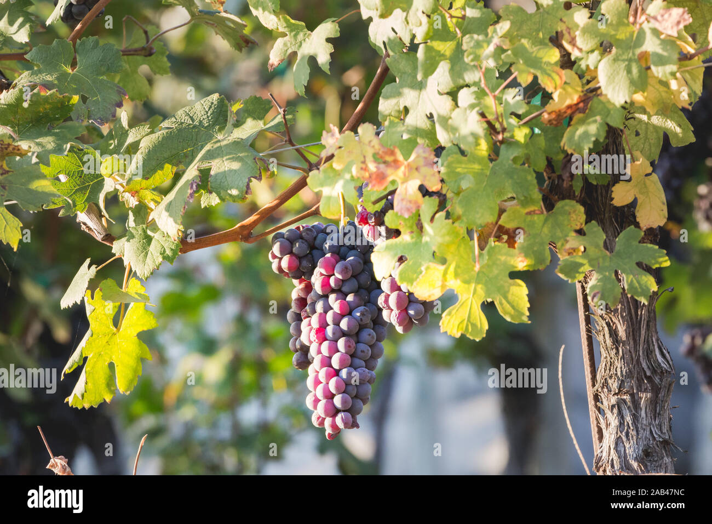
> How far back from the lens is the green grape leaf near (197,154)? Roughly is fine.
74 cm
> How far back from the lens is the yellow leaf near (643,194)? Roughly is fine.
70 cm
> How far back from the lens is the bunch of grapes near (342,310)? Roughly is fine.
77 cm
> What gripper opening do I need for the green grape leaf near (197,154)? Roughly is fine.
11 cm
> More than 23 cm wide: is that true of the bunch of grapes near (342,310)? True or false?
false
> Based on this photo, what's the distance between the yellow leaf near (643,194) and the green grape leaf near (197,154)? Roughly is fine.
33 cm
